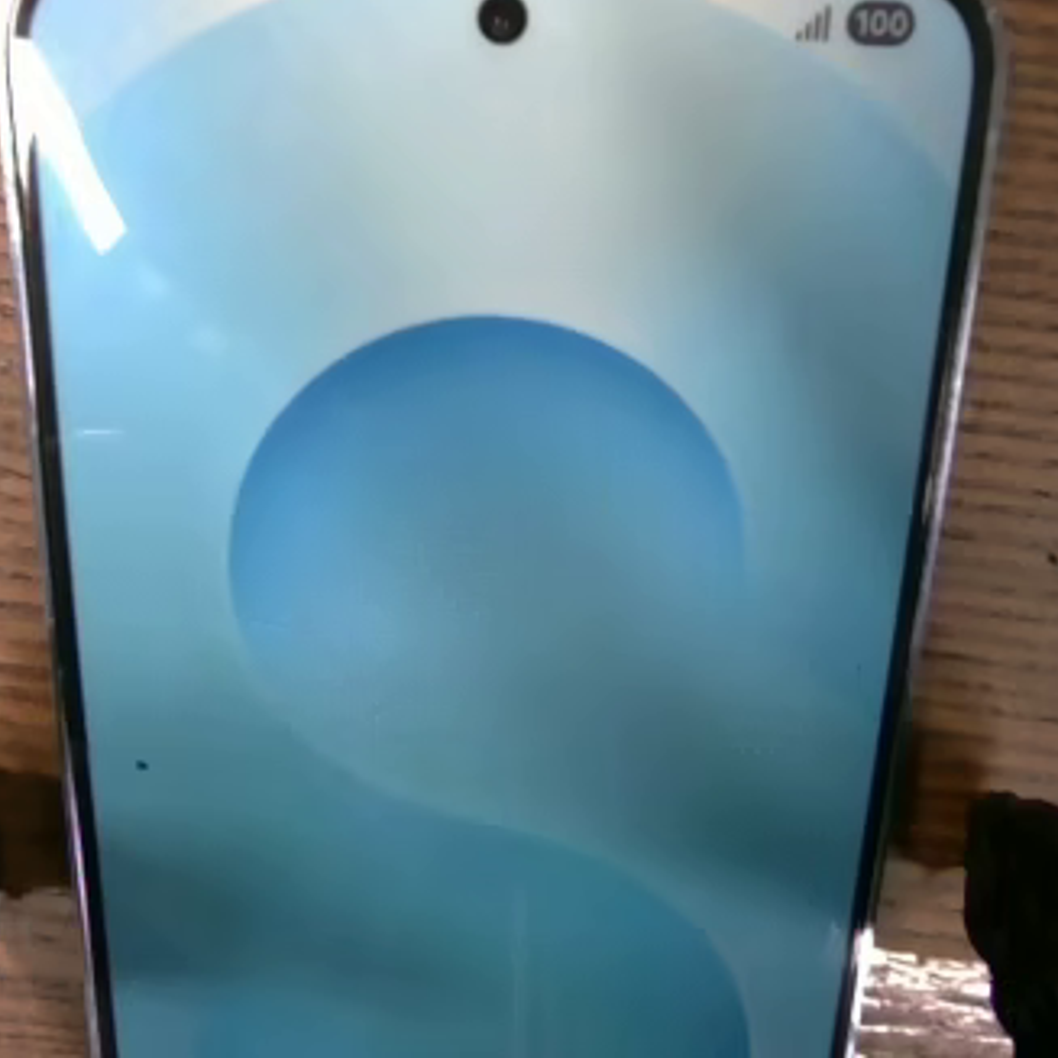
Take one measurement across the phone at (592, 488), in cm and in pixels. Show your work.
Actual size: about 7.3 cm
Edges: (40, 488), (939, 488)
Apparent size = 939 - 40 = 899 px
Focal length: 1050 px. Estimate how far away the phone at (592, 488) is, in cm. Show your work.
Distance from the camera = focal length * actual size / apparent size = 1050 * 7.3 / 899 = 8.5 cm
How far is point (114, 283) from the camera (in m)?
0.079
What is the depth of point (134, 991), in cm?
9.8
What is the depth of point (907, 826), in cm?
10.2
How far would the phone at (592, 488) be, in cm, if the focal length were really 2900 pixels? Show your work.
Distance from the camera = focal length * actual size / apparent size = 2900 * 7.3 / 899 = 23.5 cm
